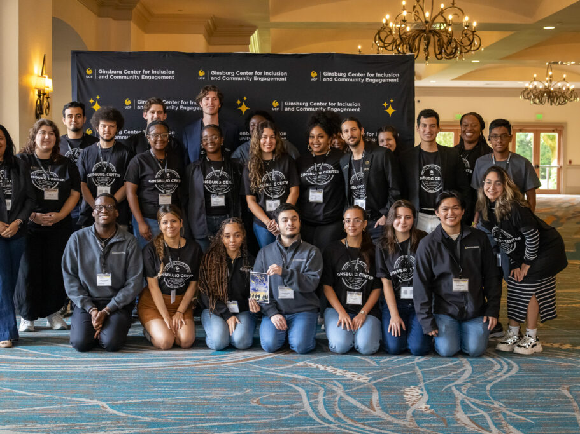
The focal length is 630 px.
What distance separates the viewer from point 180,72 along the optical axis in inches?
216

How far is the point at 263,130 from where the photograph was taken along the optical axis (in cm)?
452

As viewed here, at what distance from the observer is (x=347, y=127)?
452 centimetres

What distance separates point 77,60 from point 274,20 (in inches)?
233

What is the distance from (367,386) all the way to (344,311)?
799 millimetres

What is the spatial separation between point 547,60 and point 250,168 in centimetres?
1266

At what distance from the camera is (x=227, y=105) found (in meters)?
5.51

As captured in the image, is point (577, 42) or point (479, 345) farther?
point (577, 42)

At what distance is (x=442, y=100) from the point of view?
21789mm

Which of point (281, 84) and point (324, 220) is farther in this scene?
point (281, 84)

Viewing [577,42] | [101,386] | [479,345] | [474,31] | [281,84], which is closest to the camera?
[101,386]

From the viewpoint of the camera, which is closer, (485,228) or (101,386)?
(101,386)

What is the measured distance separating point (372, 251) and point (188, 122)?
7.03 feet

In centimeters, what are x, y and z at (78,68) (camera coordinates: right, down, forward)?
(-185, -130, 545)

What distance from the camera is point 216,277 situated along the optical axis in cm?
418

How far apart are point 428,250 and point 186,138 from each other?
2.34 metres

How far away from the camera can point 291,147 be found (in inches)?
202

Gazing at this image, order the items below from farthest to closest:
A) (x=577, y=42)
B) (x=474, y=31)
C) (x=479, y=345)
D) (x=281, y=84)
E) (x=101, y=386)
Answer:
1. (x=577, y=42)
2. (x=474, y=31)
3. (x=281, y=84)
4. (x=479, y=345)
5. (x=101, y=386)

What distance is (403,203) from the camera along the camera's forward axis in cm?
416

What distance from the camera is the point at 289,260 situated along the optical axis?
4114 millimetres

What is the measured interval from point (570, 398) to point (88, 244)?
3.02 m

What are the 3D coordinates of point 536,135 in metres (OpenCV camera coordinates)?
(8.68, -2.87, 22.23)

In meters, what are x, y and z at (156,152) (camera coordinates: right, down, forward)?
(-1.00, -0.48, 4.68)
